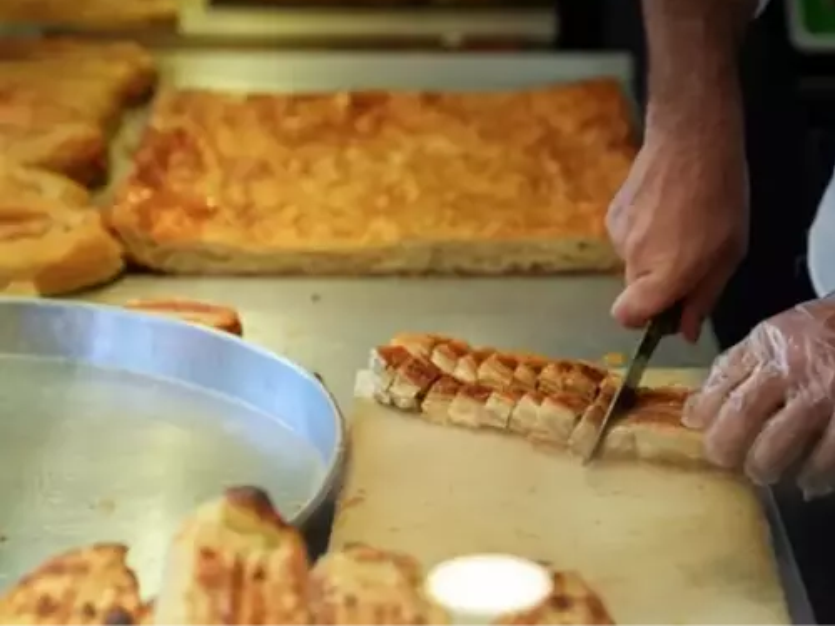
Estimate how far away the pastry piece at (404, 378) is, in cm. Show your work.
Opposite edges: (369, 361), (425, 395)
True size ~ 4.9 cm
Size in pixels = sqrt((425 - 369)**2 + (395 - 361)**2) = 66 px
Focal length ~ 1670 px
Depth = focal length * true size / size in pixels = 1670 * 4.9 / 66 = 124.0 cm
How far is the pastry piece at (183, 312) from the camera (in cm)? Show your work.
Opposite edges: (125, 303), (242, 332)
True size ~ 10.2 cm
Size in pixels = sqrt((242 - 125)**2 + (332 - 303)**2) = 121 px
Depth = focal length * true size / size in pixels = 1670 * 10.2 / 121 = 140.8 cm
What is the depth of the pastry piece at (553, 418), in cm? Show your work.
Opposite edges: (511, 414), (582, 413)
True size ~ 5.2 cm
Size in pixels = sqrt((582 - 511)**2 + (414 - 413)**2) = 71 px
Depth = focal length * true size / size in pixels = 1670 * 5.2 / 71 = 122.3 cm
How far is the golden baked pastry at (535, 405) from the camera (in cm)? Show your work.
Opposite edges: (368, 361), (700, 437)
True size ~ 25.5 cm
Size in pixels = sqrt((700 - 368)**2 + (437 - 361)**2) = 341 px
Depth = focal length * true size / size in pixels = 1670 * 25.5 / 341 = 124.9 cm
